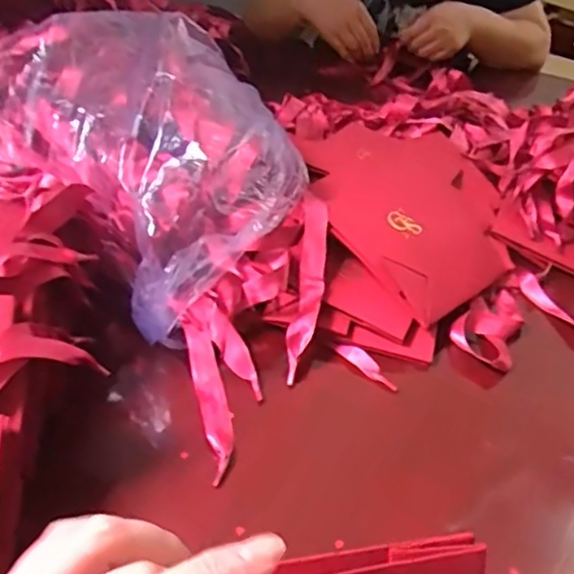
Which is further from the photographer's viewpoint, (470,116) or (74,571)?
(470,116)

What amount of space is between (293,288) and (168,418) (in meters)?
0.147

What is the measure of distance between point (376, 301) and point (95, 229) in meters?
0.232

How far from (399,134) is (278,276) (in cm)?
36.8

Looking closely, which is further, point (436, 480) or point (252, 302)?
point (252, 302)

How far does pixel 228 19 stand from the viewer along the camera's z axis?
1025 mm

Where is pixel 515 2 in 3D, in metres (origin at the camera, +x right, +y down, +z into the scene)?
(0.422, -0.525, 1.220)

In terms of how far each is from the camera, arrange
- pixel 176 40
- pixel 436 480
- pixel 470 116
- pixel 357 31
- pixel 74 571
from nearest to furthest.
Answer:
pixel 74 571, pixel 436 480, pixel 176 40, pixel 470 116, pixel 357 31

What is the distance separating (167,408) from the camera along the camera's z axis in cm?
52.6

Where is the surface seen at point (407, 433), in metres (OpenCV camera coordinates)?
(0.084, 0.103, 0.455)

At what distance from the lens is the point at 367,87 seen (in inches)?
41.83

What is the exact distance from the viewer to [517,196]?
0.680 m

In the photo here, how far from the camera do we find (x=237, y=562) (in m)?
0.189

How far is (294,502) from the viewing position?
398 mm

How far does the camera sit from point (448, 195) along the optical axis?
26.90 inches

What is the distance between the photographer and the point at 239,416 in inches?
18.20

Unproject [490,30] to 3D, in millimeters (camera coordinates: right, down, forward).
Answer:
(342, -431, 1107)

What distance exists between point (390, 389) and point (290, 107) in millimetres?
503

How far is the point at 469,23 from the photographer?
1084 millimetres

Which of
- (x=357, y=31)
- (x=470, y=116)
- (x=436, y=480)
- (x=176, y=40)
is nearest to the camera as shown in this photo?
(x=436, y=480)

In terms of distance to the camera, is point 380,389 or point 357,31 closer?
point 380,389

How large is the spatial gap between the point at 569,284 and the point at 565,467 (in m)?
0.297

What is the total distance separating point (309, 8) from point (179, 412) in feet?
2.633
